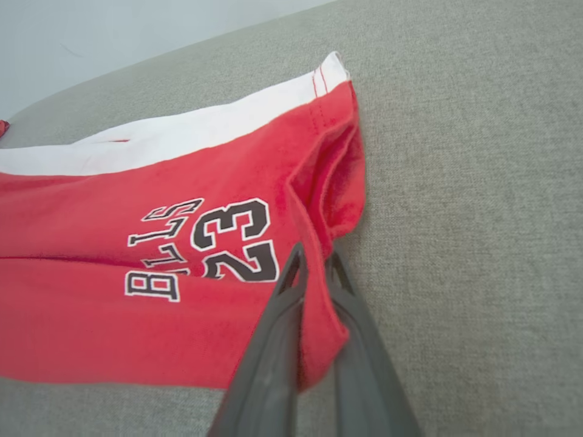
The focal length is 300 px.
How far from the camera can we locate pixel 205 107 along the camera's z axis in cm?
21.7

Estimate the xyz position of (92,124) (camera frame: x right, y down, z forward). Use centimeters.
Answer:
(-17.5, -8.3, 27.8)

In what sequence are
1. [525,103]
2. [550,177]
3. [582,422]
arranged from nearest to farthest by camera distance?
[582,422], [550,177], [525,103]

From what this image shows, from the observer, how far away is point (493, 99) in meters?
0.129

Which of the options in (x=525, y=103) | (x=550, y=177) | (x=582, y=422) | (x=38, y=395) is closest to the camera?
(x=582, y=422)

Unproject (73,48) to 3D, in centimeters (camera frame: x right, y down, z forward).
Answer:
(-43.3, -33.9, 61.6)

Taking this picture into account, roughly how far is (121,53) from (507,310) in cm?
73.7

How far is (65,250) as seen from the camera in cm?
14.8

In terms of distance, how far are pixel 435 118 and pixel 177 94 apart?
0.673ft

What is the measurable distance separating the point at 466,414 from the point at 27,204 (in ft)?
0.723

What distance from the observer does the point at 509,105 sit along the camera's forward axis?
124 millimetres

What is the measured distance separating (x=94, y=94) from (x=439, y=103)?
13.92 inches

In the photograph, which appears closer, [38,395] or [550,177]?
[550,177]

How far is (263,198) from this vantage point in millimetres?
118

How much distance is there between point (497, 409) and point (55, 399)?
0.181 m

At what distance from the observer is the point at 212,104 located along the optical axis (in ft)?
0.706

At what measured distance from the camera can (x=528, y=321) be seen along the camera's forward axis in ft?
0.275

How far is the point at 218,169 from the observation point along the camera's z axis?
14.2cm

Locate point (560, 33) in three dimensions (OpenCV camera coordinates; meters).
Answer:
(0.145, -0.101, 0.139)

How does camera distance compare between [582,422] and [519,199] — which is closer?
[582,422]

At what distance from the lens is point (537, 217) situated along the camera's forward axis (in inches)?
3.79

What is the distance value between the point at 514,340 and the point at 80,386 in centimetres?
17.5

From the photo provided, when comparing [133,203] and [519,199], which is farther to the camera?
[133,203]
